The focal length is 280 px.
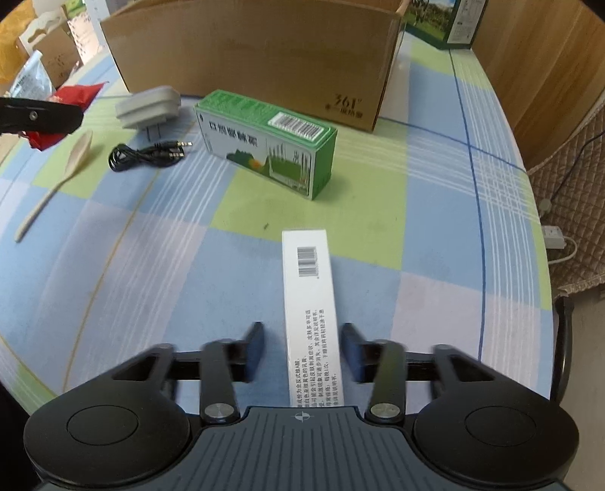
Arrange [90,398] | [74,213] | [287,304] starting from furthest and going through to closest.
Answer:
[74,213]
[287,304]
[90,398]

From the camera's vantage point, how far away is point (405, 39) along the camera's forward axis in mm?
369

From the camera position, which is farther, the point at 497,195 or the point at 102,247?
the point at 497,195

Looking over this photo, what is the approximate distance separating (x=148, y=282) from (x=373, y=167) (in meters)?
0.209

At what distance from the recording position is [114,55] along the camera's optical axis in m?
0.225

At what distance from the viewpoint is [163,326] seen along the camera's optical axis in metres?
0.175

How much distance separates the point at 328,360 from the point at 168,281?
0.132 m

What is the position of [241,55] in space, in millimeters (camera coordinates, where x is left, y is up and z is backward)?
(57, 193, -209)

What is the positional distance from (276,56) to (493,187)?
248mm

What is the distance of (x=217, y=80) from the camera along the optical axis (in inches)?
9.71

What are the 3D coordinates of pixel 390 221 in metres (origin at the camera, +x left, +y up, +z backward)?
(-0.070, 0.032, -0.215)

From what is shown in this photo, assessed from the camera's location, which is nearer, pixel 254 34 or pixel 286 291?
pixel 286 291

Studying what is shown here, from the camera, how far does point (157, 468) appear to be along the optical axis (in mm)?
36

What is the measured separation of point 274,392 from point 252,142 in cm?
17.5

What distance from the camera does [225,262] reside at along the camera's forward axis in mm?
197

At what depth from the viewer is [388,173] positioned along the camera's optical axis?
0.235 metres

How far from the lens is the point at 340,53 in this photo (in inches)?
7.19

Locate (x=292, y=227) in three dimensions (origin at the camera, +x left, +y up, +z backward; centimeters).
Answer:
(0.8, 2.5, -21.0)

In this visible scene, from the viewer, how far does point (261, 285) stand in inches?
7.50

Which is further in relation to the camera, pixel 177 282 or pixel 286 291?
pixel 177 282

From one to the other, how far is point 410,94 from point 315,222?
0.232 meters

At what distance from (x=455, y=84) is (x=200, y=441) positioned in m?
0.472

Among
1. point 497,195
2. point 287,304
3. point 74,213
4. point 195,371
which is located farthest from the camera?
point 497,195
